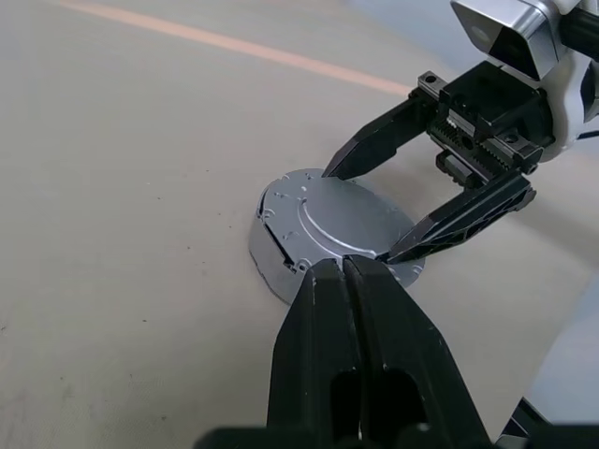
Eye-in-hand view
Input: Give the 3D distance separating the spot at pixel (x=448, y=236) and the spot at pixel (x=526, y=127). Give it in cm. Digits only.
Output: 7.0
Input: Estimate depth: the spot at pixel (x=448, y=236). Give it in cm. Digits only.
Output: 16.7
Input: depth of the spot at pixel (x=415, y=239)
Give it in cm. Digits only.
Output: 17.0
